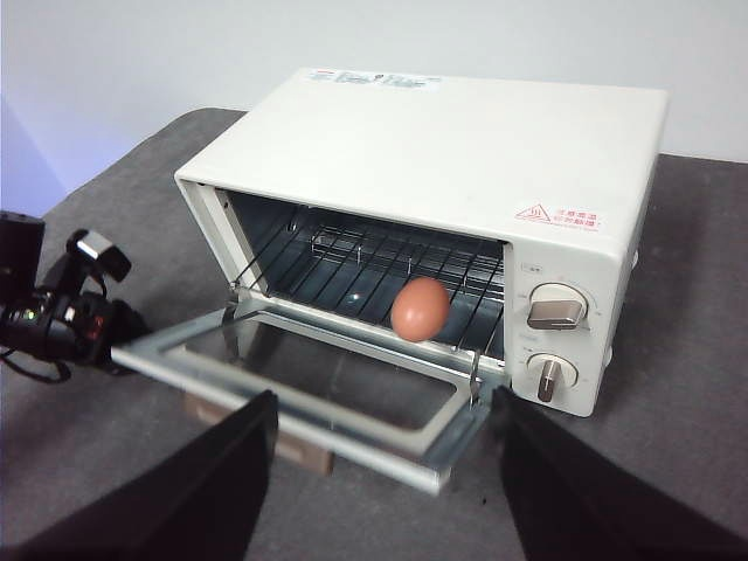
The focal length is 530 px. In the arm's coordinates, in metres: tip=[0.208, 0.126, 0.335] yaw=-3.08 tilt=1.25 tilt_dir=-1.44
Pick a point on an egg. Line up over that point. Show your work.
Egg: at (420, 307)
Where the gripper would land: below the picture
Gap right in the picture ≈ -0.008 m
Gap up in the picture ≈ 0.236 m
Picture right, in the arm's axes = (cos(yaw), sin(yaw)) = (cos(-3.08), sin(-3.08)) = (-0.998, -0.062)
Picture up, in the arm's axes = (-sin(yaw), cos(yaw)) = (0.062, -0.998)
Move = gap right × picture right + gap up × picture up = -0.008 × (-0.998, -0.062) + 0.236 × (0.062, -0.998) = (0.023, -0.235) m
New position = tip + move = (0.208, 0.126) + (0.023, -0.235) = (0.231, -0.109) m
Length of the move = √(0.023² + (-0.235)²) = 0.236 m
Lined up to begin with (within 0.02 m)? 0.236 ≥ 0.02, so no
